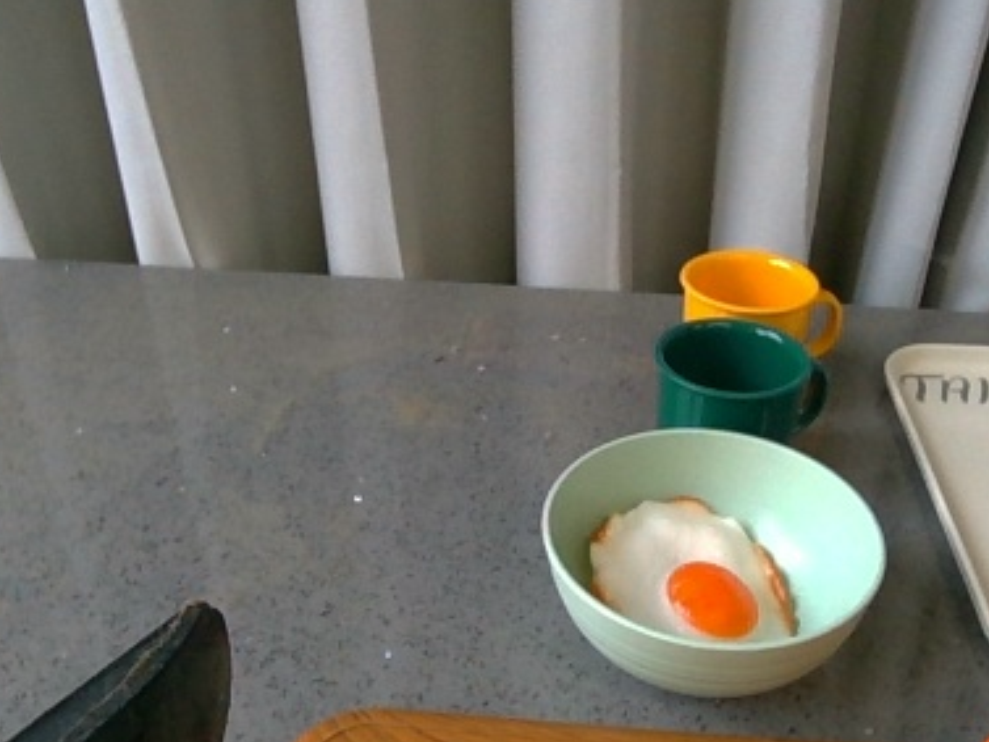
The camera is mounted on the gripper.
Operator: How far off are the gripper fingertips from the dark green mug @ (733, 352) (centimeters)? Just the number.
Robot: 43.7
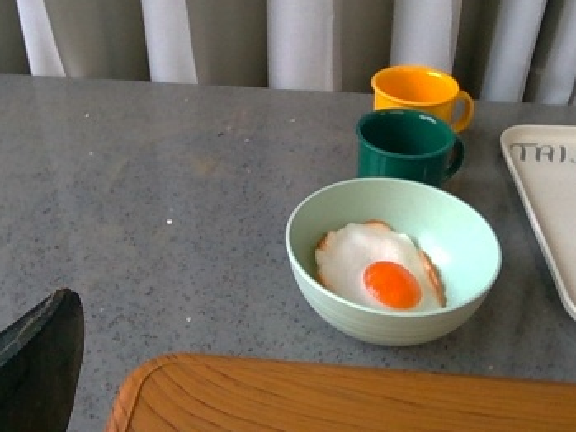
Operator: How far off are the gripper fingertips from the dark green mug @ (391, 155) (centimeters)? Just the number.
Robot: 37.6
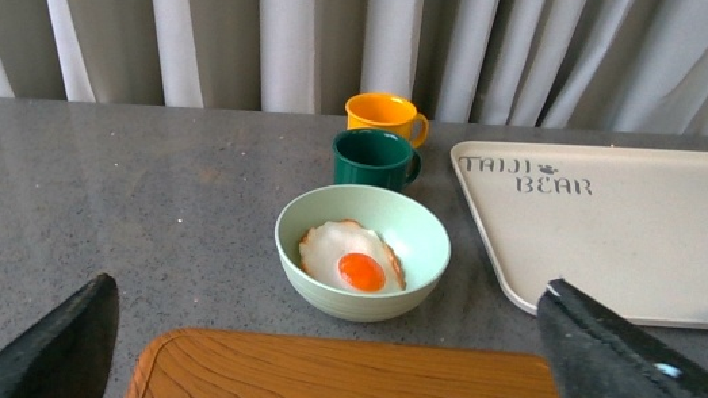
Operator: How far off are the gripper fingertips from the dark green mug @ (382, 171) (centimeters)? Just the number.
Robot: 37.9
